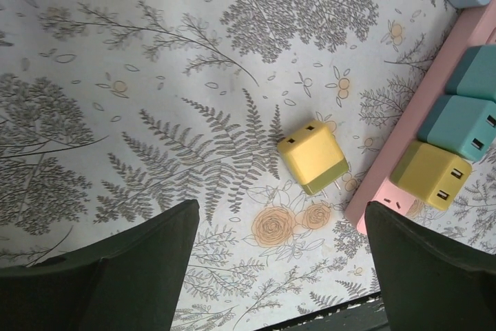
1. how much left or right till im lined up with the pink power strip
Right 162 mm.
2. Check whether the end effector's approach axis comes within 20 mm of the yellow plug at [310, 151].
No.
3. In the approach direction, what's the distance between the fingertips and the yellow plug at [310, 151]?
70 mm.
